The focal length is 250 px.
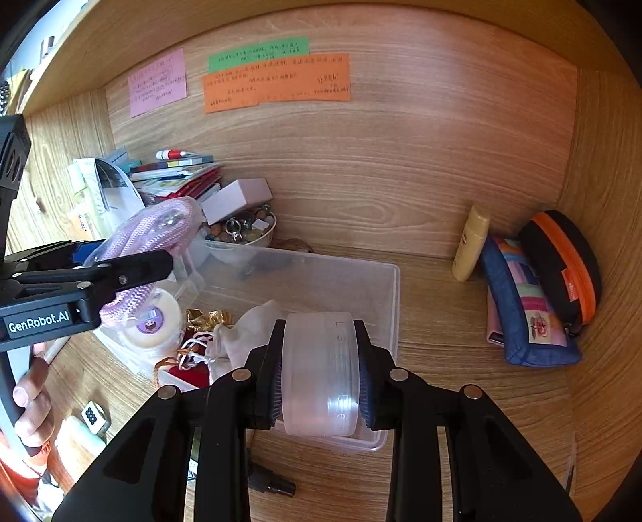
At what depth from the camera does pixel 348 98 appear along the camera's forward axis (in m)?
0.24

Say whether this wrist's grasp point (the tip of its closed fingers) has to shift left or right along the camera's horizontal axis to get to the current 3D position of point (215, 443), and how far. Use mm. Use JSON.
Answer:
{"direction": "left", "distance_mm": 26}

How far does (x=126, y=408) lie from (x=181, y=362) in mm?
130

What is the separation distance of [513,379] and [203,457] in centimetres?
28.6

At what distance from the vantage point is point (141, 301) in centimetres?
13.1

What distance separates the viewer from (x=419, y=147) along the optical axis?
0.26 meters

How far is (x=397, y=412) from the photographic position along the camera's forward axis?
0.213 ft

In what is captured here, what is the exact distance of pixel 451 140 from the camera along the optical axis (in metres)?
0.24

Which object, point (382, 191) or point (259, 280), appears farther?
point (382, 191)

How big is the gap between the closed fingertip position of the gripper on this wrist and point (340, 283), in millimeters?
121

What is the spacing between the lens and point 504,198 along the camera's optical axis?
0.842 ft

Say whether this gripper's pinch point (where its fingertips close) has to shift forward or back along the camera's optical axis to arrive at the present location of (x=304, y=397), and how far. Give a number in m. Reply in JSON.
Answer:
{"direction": "back", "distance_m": 0.051}

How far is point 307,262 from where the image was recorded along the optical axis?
24.1 centimetres

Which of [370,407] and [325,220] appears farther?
[325,220]

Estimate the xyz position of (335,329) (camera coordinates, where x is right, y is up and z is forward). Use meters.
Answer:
(0.007, -0.026, 0.100)

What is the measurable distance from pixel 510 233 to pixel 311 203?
301mm

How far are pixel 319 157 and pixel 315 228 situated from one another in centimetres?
10.7

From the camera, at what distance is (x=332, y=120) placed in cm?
26.5

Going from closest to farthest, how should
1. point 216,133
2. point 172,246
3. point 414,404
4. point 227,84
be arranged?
point 414,404
point 172,246
point 227,84
point 216,133

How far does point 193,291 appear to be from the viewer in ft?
0.97

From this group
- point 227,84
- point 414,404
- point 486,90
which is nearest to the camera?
point 414,404

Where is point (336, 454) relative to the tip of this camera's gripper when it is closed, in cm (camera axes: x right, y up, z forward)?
(1.4, -11.4, 2.8)

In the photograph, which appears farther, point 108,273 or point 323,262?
point 323,262

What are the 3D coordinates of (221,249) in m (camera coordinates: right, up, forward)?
(-0.109, 0.020, 0.268)

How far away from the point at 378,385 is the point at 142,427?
0.08 metres

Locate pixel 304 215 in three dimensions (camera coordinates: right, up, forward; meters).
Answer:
(-0.018, 0.075, 0.356)

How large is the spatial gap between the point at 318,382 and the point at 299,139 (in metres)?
0.29
